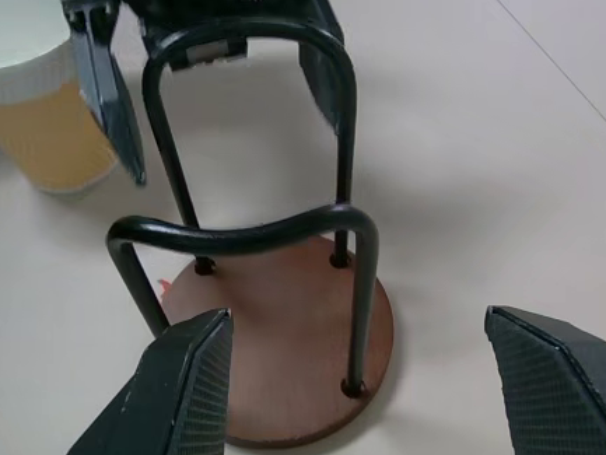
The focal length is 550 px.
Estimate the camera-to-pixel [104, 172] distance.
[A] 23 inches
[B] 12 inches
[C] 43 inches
[B]
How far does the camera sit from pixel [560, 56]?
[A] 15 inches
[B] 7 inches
[A]
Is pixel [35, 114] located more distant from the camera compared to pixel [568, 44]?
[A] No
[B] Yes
[A]
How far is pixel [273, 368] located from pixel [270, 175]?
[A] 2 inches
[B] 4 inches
[B]
